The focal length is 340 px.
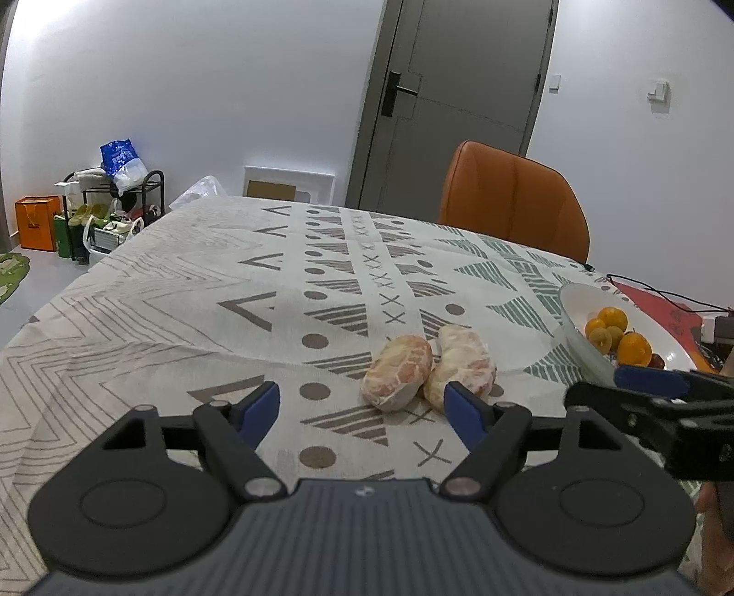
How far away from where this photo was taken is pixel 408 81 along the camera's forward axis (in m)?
1.37

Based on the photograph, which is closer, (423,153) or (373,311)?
(373,311)

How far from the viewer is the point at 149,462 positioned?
59 millimetres

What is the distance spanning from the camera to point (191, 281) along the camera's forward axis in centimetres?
26.3

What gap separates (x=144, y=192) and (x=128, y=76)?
704 millimetres

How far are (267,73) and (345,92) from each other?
0.39 meters

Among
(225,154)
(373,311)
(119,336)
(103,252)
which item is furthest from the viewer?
(225,154)

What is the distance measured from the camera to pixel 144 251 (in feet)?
0.96

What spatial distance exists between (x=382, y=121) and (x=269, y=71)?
2.012 feet

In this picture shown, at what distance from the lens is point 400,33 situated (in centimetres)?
123.3

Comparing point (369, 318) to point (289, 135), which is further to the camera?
point (289, 135)

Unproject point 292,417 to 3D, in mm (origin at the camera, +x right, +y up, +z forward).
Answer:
(-39, -62, 180)

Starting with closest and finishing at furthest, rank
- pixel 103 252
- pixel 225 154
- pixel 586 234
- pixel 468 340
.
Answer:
pixel 468 340 < pixel 586 234 < pixel 103 252 < pixel 225 154

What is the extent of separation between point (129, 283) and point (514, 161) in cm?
88.8

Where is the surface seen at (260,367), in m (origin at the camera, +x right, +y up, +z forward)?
(-0.065, -0.039, 0.205)

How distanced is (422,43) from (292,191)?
1.00 m

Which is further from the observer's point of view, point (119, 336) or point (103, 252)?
point (103, 252)

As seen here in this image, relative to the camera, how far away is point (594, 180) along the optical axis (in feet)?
3.52

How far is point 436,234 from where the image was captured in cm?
48.5

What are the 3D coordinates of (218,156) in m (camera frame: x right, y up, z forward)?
(-0.734, 0.758, 1.494)

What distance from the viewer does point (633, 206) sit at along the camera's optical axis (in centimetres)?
87.4

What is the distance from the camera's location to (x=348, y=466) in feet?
0.52

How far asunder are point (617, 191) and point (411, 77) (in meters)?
1.06
